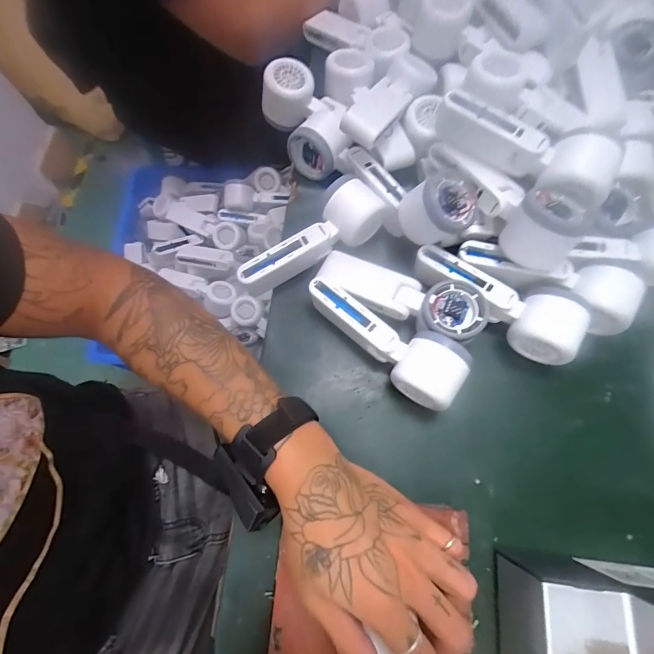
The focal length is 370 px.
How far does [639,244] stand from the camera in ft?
1.14

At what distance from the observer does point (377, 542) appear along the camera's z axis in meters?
0.23

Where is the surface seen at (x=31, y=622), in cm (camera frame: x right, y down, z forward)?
(-28.0, 28.0, 34.7)

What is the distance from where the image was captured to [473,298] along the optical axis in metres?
0.33

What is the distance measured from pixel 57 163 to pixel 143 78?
0.75 m

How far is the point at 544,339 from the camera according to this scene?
32.6 cm

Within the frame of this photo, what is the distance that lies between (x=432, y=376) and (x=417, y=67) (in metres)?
0.33

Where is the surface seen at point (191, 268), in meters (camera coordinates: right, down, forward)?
(-0.252, -0.109, 0.684)

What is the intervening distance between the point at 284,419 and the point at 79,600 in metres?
0.32

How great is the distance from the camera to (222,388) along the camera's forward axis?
28.4 cm

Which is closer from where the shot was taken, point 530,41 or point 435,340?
point 435,340

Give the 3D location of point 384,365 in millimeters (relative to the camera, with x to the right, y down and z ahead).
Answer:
(57, 38, 364)

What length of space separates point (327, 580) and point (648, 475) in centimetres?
29.5

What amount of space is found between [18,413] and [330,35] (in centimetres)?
52.0

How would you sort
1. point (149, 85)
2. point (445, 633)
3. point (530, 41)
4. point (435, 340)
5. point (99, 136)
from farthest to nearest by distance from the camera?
point (99, 136)
point (149, 85)
point (530, 41)
point (435, 340)
point (445, 633)

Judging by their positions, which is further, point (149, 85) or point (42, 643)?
point (149, 85)

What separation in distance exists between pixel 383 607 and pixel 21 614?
360 millimetres

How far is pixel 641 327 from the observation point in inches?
14.26

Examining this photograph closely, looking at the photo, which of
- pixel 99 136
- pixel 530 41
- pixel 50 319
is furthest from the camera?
pixel 99 136

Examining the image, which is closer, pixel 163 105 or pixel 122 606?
pixel 122 606

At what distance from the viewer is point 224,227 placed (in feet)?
2.31

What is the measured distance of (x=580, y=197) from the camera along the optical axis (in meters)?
0.32

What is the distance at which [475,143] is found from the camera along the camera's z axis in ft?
1.13
